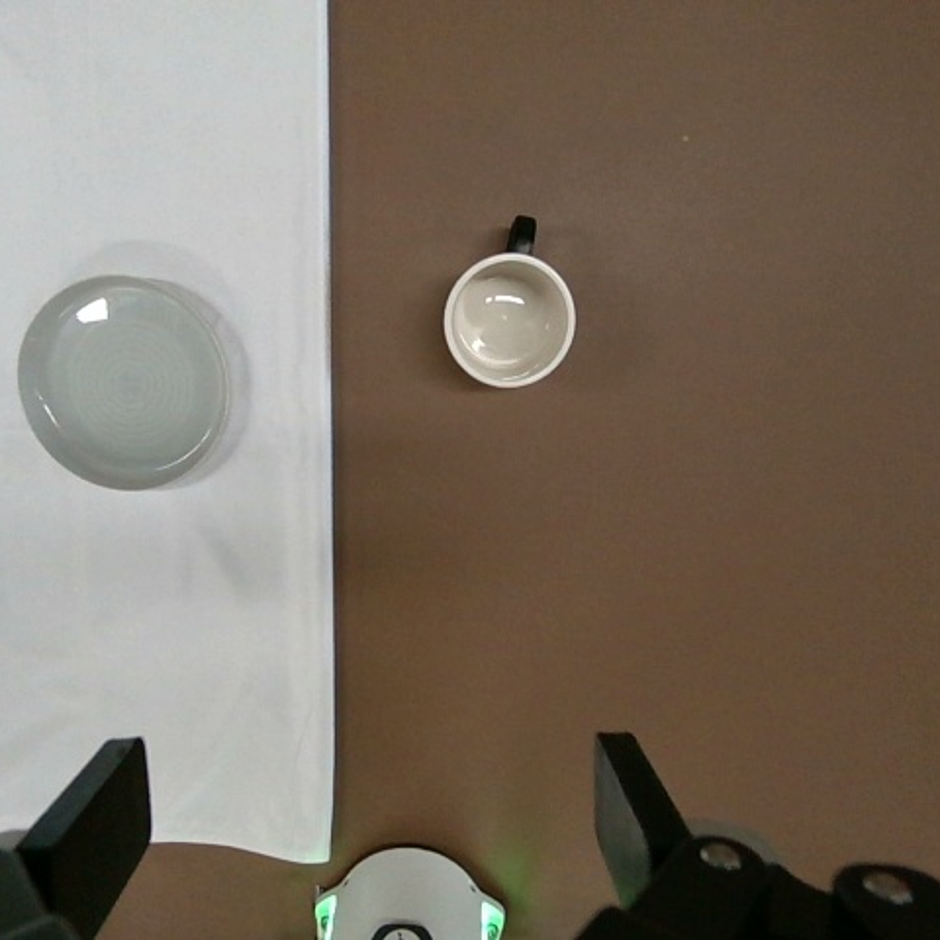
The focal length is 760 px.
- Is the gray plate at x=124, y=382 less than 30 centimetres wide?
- yes
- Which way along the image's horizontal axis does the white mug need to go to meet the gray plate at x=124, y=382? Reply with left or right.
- left
